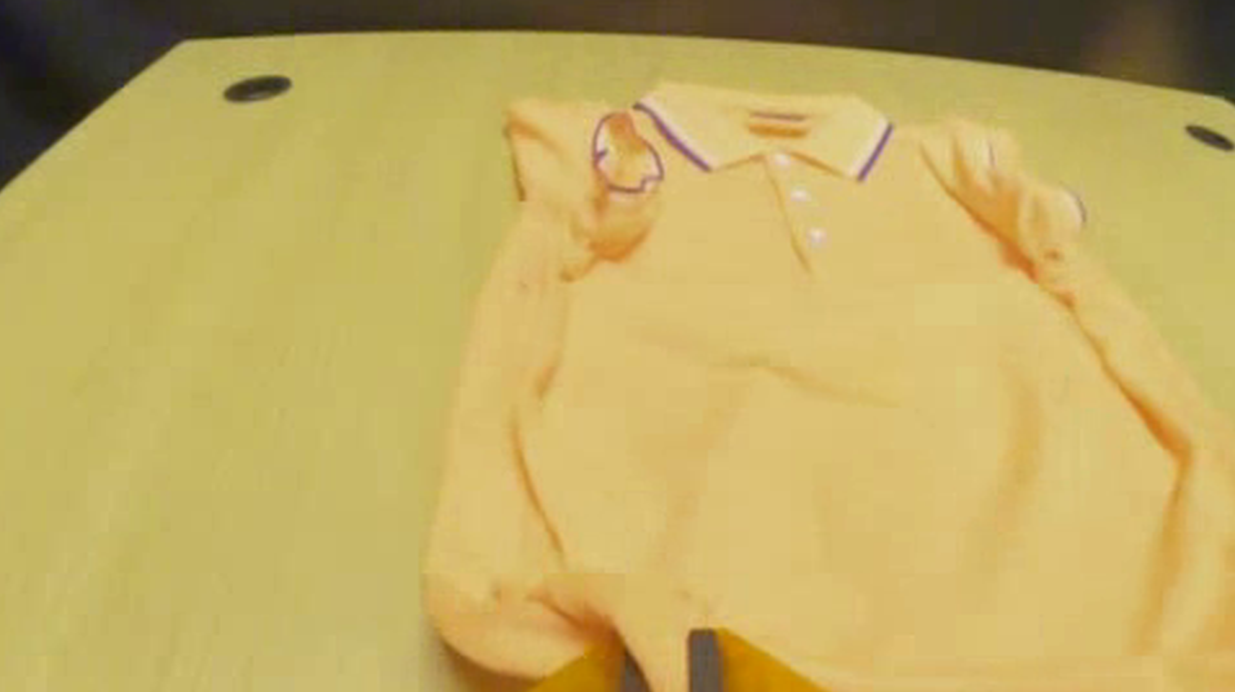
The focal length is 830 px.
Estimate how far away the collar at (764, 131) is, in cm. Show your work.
True size ~ 17.3 cm
Edges: (653, 123), (890, 141)
Size in pixels = sqrt((890 - 653)**2 + (141 - 123)**2) = 238 px
Depth = focal length * true size / size in pixels = 830 * 17.3 / 238 = 60.3 cm
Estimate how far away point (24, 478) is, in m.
0.27
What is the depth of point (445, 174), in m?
0.52
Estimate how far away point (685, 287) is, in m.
0.42
